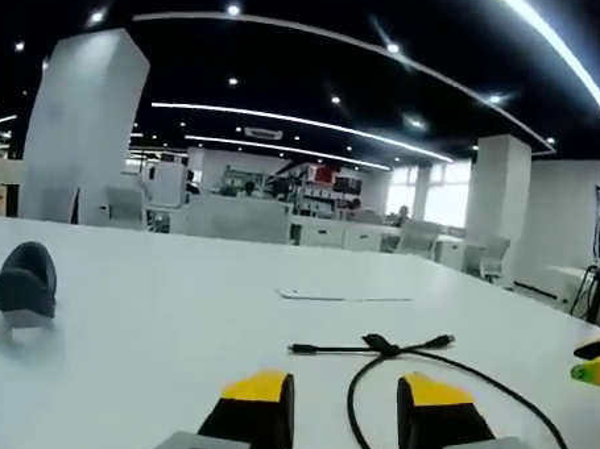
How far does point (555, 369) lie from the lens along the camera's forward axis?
0.776 ft

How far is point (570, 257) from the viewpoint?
2955 millimetres

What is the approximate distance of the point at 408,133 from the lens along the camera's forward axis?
512.2 cm

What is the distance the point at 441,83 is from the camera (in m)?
3.026

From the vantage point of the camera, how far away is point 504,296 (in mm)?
638

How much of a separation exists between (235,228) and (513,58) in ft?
10.197

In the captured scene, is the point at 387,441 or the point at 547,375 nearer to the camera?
the point at 387,441

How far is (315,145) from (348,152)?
2.282 feet

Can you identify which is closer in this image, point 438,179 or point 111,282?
point 111,282

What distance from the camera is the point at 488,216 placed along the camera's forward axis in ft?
12.087

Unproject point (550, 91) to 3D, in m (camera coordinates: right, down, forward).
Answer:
(2.891, -1.710, 2.014)

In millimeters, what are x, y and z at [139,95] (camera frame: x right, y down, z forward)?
(-2013, -1578, 2723)

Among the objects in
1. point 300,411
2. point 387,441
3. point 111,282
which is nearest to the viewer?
point 387,441

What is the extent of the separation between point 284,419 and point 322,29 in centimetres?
296.3

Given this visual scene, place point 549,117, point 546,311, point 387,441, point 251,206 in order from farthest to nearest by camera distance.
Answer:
point 549,117 → point 251,206 → point 546,311 → point 387,441

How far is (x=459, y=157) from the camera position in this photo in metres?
5.250

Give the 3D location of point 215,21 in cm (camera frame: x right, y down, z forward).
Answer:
(-104.2, -228.8, 243.2)

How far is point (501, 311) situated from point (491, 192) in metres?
4.138

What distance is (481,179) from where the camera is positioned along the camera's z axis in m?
3.909

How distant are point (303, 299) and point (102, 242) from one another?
70.1cm

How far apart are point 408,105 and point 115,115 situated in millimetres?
4105

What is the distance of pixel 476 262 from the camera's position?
9.759 ft

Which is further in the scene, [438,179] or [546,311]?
[438,179]
